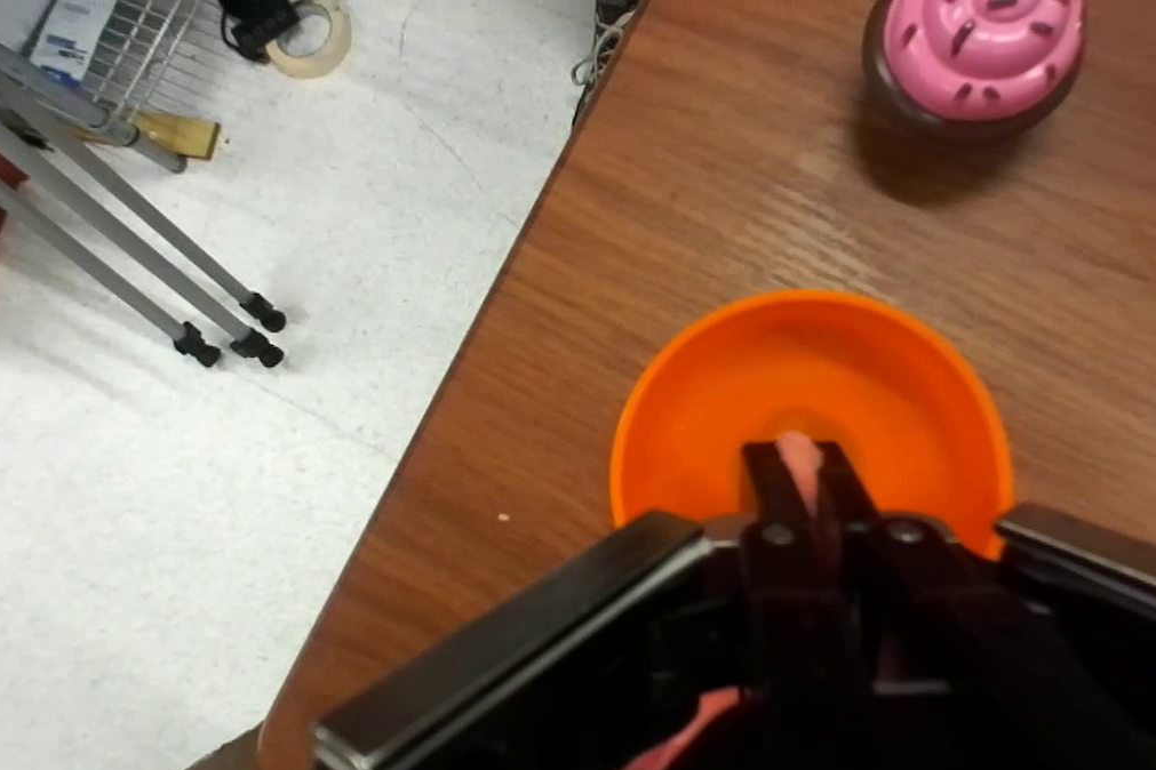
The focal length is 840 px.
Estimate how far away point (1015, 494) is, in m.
0.213
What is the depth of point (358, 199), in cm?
109.0
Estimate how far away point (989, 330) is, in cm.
22.0
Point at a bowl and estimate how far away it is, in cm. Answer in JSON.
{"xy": [711, 366], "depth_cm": 20.3}
